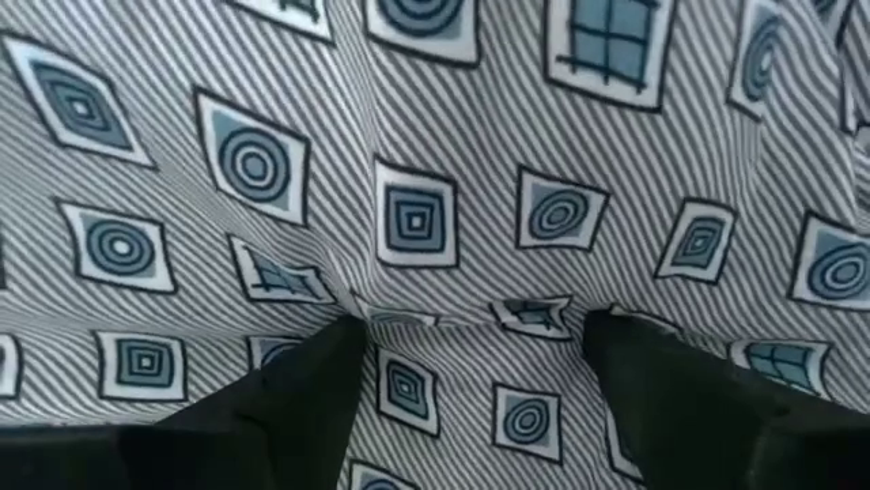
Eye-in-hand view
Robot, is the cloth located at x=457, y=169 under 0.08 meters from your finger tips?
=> yes
